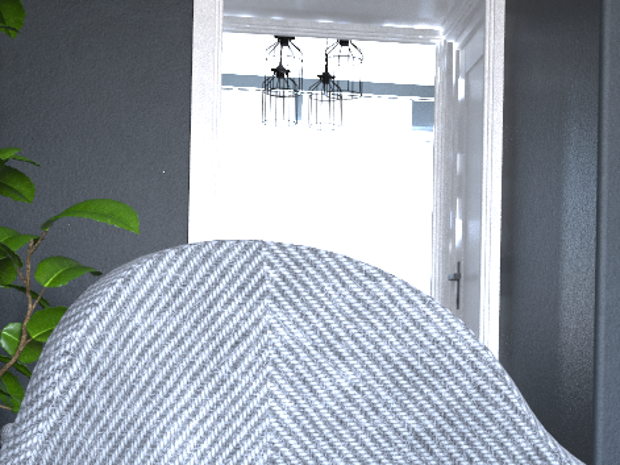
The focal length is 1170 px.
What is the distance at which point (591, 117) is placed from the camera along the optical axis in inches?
130

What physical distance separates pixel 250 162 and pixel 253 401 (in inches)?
307

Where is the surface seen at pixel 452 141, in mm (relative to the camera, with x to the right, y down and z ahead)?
(640, -406, 5282)

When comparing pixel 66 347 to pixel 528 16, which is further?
pixel 528 16

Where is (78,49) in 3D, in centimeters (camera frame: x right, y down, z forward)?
(-81, -64, 428)

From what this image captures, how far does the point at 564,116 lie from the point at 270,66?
5.75 metres

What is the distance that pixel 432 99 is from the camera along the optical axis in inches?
357

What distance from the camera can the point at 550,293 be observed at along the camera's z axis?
143 inches

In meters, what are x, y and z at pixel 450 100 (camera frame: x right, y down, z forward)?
(0.64, -0.59, 5.31)

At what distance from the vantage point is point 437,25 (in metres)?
5.30

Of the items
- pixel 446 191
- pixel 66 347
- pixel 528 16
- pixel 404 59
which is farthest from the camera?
pixel 404 59

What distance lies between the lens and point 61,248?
4191mm

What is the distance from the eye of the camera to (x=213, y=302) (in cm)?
112

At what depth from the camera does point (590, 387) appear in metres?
3.19

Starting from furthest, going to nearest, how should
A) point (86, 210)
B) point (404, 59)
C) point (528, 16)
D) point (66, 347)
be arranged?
point (404, 59) > point (528, 16) > point (86, 210) > point (66, 347)

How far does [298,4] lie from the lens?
16.7 feet

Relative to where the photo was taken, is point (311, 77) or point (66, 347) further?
point (311, 77)

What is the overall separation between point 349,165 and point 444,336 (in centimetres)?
786

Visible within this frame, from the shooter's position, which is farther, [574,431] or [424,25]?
[424,25]

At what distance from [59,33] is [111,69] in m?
0.21

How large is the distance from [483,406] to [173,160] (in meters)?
3.25

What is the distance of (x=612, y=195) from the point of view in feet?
10.5

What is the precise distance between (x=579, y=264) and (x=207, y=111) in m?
1.55
